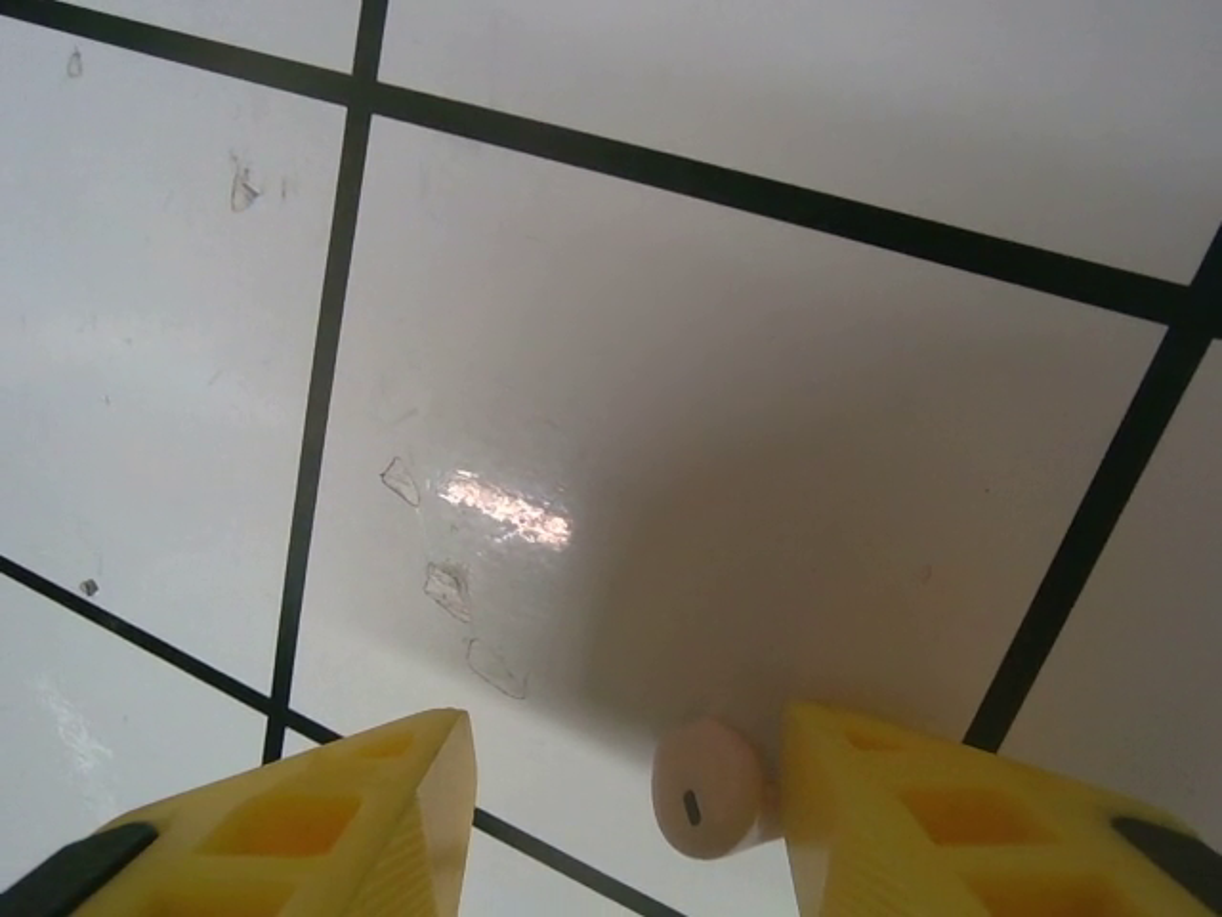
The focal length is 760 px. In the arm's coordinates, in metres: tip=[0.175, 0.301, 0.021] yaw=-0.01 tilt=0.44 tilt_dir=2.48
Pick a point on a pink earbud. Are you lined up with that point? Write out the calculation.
Pink earbud: at (703, 789)
Spot straight below the gripper: (656, 700)
Error right in the picture ≈ 0.008 m
Error up in the picture ≈ -0.009 m
Picture right, in the arm's axes = (cos(yaw), sin(yaw)) = (cos(-0.01), sin(-0.01)) = (1.000, -0.010)
Picture up, in the arm's axes = (-sin(yaw), cos(yaw)) = (0.010, 1.000)
Move = error right * picture right + error up * picture up = 0.008 * (1.000, -0.010) + (-0.009) * (0.010, 1.000) = (0.008, -0.009) m
Goal = tip + move = (0.175, 0.301) + (0.008, -0.009) = (0.183, 0.292) m
Distance to move = sqrt(0.008^2 + (-0.009)^2) = 0.012 m
Lined up (within 0.02 m)? 0.012 < 0.02, so yes
